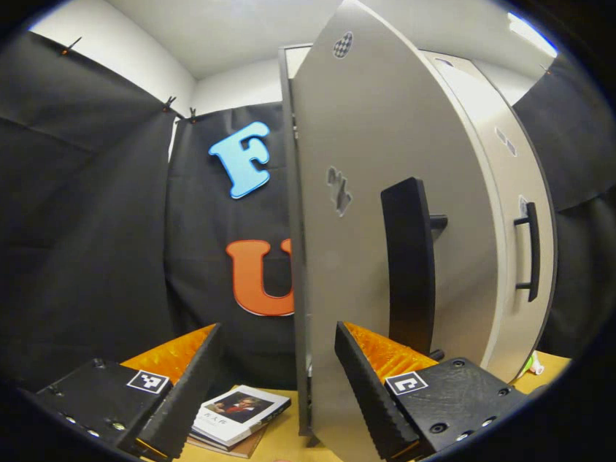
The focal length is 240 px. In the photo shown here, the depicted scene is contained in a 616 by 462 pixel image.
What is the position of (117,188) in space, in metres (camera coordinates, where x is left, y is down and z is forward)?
(0.606, -0.150, 0.550)

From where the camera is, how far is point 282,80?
37.3cm

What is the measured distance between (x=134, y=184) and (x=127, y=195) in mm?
57

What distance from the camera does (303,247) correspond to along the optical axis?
33.7 centimetres

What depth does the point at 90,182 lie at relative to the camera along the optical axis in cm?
44.6

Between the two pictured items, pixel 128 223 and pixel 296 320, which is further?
pixel 128 223

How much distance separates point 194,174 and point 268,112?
44.8cm

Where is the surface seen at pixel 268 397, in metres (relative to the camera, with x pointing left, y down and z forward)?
(0.096, 0.534, 0.490)

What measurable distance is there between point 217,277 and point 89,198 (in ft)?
1.734

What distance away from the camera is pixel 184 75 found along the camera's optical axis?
119.0 cm

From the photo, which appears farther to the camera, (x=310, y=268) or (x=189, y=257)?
(x=189, y=257)

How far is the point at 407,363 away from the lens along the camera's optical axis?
0.293 feet

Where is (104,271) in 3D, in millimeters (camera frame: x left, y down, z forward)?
(594, 144, 481)

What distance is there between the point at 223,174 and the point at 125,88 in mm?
592

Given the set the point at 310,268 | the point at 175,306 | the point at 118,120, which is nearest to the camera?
the point at 310,268

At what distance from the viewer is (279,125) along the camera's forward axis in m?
0.874

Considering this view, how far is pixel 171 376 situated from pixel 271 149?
0.901 metres

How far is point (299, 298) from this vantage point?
1.081 ft

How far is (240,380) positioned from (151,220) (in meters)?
0.772

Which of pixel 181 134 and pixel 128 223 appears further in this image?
pixel 181 134

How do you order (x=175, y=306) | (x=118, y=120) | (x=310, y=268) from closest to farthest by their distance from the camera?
(x=310, y=268) → (x=118, y=120) → (x=175, y=306)

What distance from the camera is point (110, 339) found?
17.24 inches

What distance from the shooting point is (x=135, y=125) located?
595 mm
